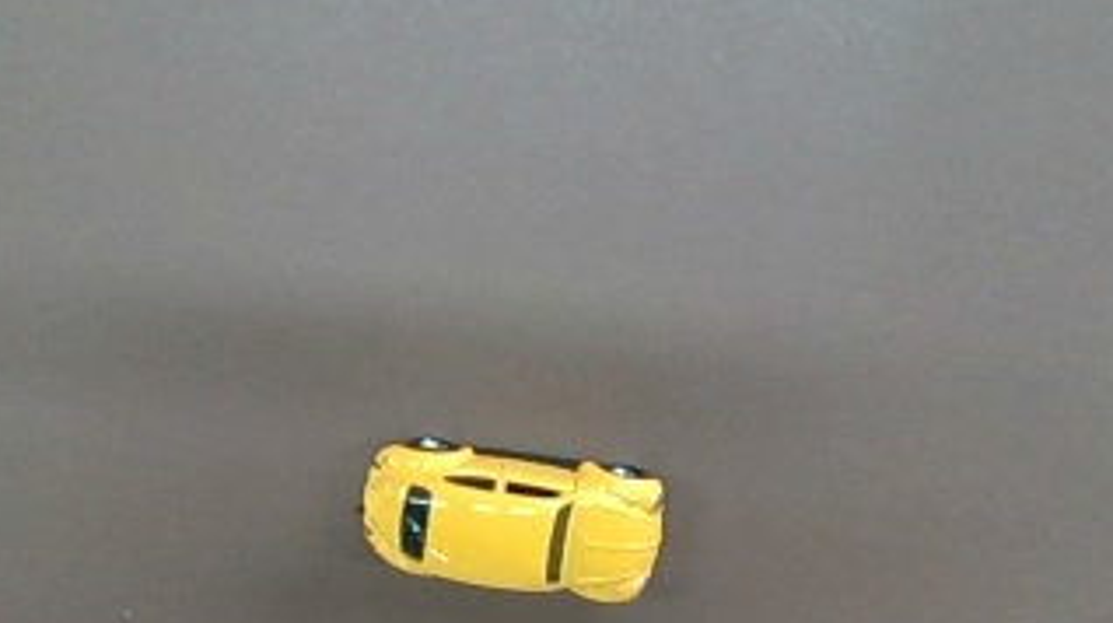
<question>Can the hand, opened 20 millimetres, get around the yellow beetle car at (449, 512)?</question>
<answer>No.</answer>
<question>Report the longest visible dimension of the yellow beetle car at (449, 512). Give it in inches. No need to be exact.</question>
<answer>Maybe 4 inches.</answer>
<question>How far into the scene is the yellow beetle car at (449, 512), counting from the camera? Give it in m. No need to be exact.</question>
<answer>Somewhere near 0.46 metres.</answer>
